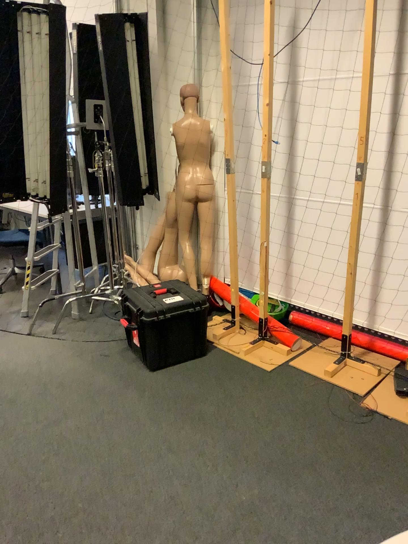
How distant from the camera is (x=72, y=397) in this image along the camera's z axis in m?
2.58

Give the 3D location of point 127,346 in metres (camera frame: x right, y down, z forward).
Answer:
(-0.52, 0.56, 3.12)

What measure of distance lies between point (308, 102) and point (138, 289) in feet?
5.48

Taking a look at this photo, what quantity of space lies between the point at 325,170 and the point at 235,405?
1.59m

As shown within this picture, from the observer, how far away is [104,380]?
275 centimetres

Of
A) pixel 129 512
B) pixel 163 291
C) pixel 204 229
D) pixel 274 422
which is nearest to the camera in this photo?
pixel 129 512

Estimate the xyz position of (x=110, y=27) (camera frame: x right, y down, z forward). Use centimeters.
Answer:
(-62, -159, 301)

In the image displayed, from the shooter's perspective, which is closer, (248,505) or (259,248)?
(248,505)

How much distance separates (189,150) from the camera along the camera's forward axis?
3.34 meters

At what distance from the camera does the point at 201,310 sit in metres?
2.92

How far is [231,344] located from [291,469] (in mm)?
1199

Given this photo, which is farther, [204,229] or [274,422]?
[204,229]

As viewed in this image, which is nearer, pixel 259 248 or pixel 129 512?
pixel 129 512

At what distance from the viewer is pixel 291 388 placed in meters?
2.63

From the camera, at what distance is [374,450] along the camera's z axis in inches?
84.4

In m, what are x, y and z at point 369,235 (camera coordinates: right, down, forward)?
(1.05, -0.19, 2.85)

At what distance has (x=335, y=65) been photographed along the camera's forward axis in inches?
108

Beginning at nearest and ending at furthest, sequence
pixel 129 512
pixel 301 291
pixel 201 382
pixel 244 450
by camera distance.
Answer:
pixel 129 512, pixel 244 450, pixel 201 382, pixel 301 291

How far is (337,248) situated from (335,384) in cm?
90

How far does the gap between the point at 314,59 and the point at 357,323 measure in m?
1.73

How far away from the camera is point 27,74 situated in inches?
119

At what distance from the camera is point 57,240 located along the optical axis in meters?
3.80

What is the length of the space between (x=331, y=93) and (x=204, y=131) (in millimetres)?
925
